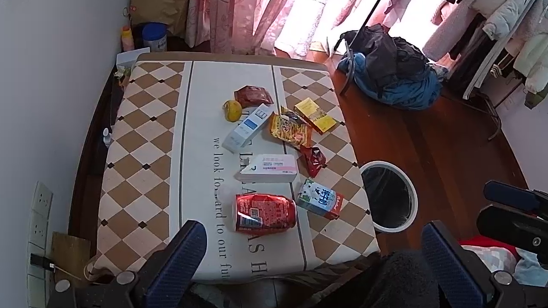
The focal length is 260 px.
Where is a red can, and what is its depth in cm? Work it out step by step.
Pixel: (266, 212)
Edge pixels: (235, 214), (296, 214)
Span in pixels = 296 - 235 = 61 px
True span ≈ 10.4 cm
Depth = focal length · true span / span in pixels = 260 · 10.4 / 61 = 44.3 cm
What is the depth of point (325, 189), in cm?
51.9
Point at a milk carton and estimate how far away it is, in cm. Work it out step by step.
Pixel: (320, 204)
Edge pixels: (299, 190), (340, 209)
Span in pixels = √((340 - 299)² + (209 - 190)²) = 45 px
True span ≈ 9.1 cm
Depth = focal length · true span / span in pixels = 260 · 9.1 / 45 = 52.6 cm
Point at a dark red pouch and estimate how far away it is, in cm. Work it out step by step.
Pixel: (253, 95)
Edge pixels: (234, 98), (269, 93)
Span in pixels = √((269 - 234)² + (98 - 93)²) = 35 px
True span ≈ 8.6 cm
Depth = focal length · true span / span in pixels = 260 · 8.6 / 35 = 63.9 cm
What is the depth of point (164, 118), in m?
0.515
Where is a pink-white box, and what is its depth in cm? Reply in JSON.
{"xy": [270, 168], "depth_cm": 50.3}
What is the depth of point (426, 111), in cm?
162.3
